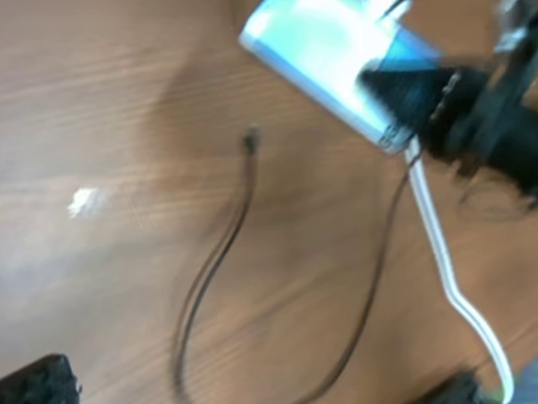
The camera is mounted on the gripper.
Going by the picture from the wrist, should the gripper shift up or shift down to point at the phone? Shift up.
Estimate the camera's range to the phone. It's about 363 millimetres away.
